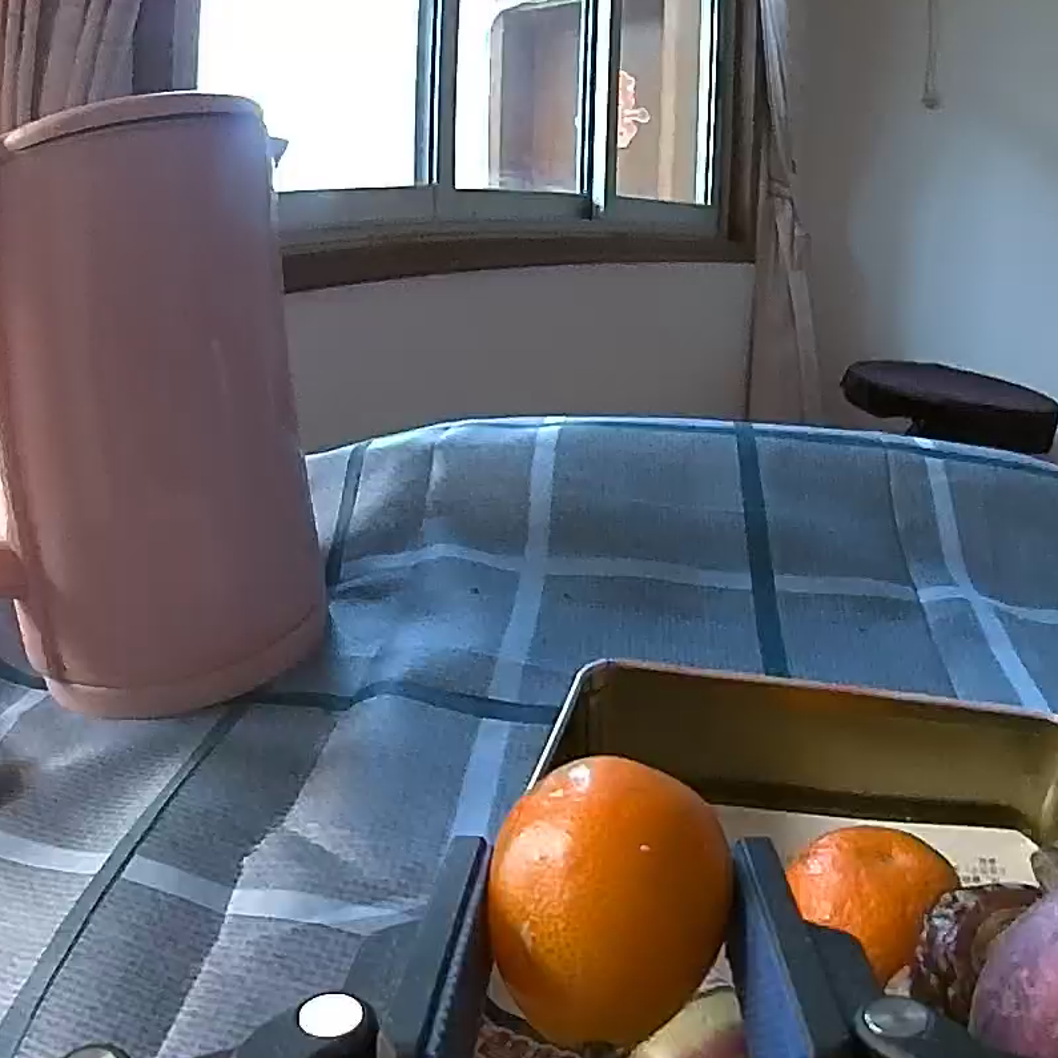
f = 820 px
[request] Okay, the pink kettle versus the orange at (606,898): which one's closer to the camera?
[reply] the orange
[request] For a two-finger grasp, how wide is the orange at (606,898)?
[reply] approx. 3.2 cm
